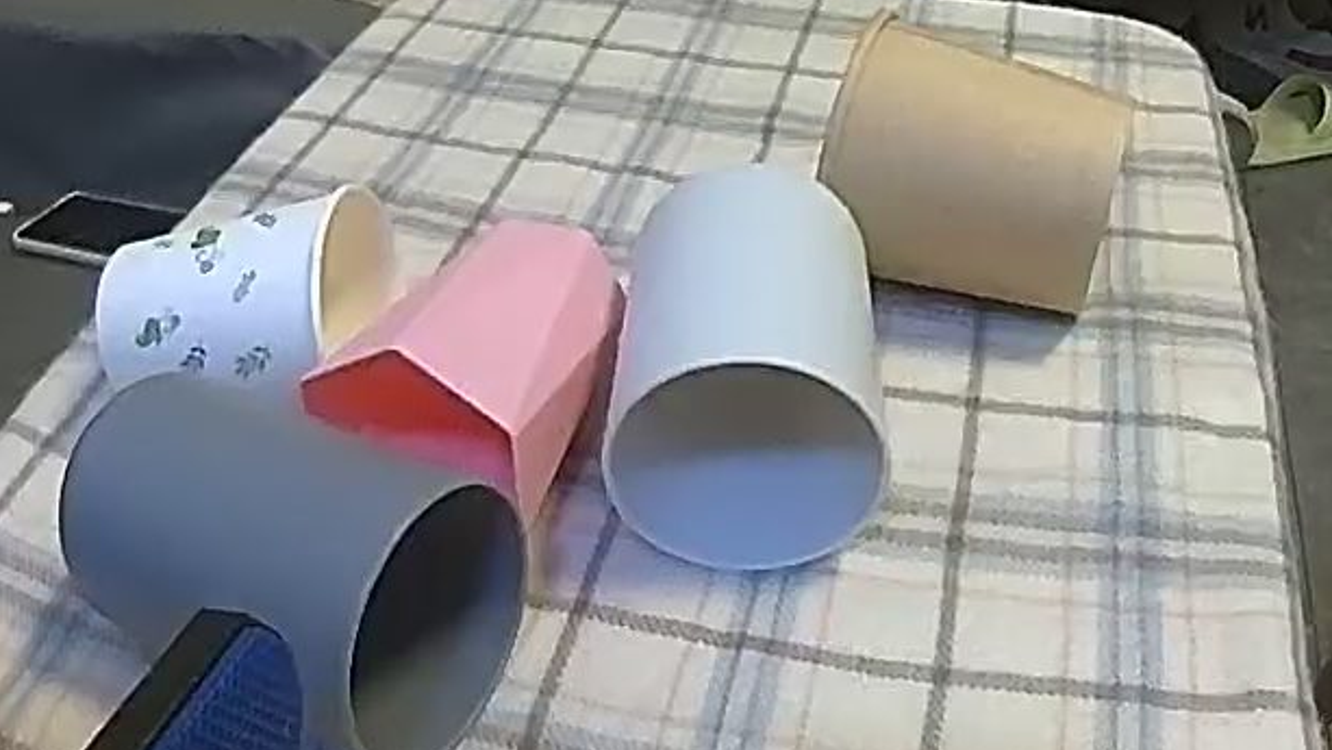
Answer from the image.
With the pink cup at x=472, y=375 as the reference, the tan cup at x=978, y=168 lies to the right in the picture.
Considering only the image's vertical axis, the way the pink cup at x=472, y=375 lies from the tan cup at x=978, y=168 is down.
